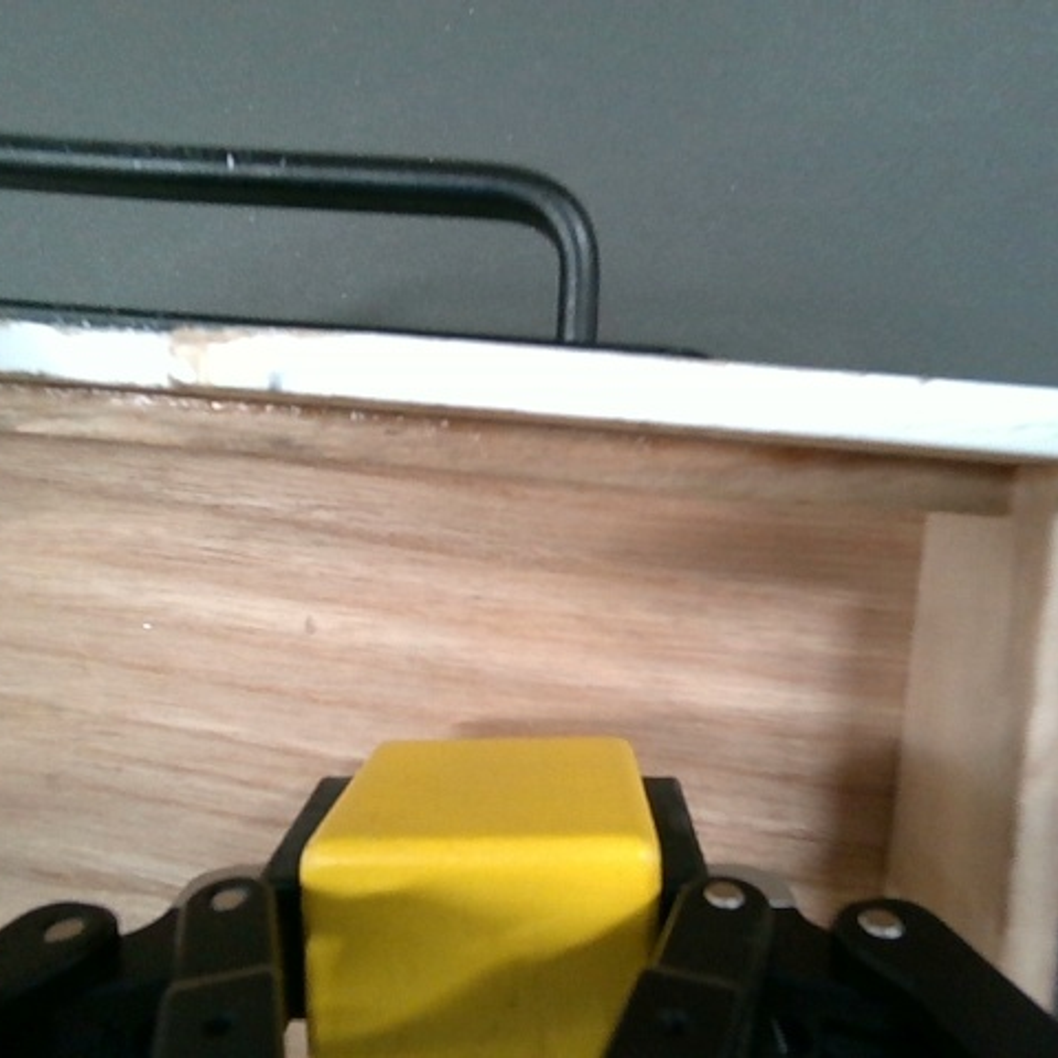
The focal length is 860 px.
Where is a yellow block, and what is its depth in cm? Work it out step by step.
Pixel: (479, 871)
Edge pixels: (303, 898), (657, 898)
Size in pixels = 657 − 303 = 354 px
Real size ≈ 5.0 cm
Depth = focal length × real size ÷ size in pixels = 860 × 5.0 ÷ 354 = 12.1 cm
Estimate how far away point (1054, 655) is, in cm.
13.3
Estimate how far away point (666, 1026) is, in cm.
8.3
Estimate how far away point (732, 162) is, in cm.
27.8
